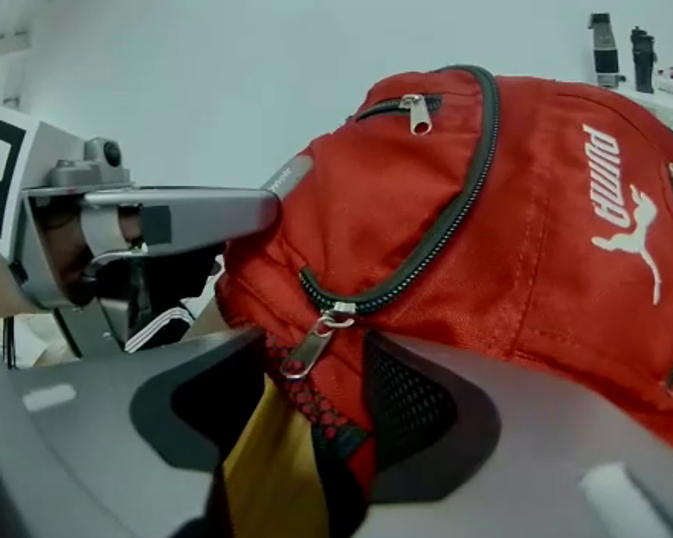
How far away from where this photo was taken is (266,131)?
0.817 meters

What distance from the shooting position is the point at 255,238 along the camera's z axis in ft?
0.453

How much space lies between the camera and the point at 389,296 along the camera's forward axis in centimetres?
10.7

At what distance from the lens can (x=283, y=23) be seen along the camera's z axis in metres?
0.512

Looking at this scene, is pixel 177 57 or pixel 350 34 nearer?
pixel 350 34

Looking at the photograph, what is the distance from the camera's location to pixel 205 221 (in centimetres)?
10.3

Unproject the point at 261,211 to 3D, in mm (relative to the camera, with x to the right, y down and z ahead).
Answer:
(-42, -32, 122)

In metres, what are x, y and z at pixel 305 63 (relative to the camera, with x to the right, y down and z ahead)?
(-0.095, -0.724, 0.612)

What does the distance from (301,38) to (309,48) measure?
0.148 feet

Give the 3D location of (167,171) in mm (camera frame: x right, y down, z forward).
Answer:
(-980, -532, 1043)

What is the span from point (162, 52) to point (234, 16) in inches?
16.91

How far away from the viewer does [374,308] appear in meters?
0.108

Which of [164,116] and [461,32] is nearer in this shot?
[461,32]

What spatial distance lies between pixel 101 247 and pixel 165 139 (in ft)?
4.325

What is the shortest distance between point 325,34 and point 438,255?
889 millimetres

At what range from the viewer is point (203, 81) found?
0.681m

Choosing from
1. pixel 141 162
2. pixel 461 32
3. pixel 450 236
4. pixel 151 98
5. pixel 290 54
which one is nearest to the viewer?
pixel 450 236

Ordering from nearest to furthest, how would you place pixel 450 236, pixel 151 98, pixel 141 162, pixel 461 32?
1. pixel 450 236
2. pixel 461 32
3. pixel 151 98
4. pixel 141 162

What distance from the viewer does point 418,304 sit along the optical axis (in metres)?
0.112

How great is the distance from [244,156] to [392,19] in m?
0.813

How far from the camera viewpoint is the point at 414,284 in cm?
10.7

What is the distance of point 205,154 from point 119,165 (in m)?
1.079
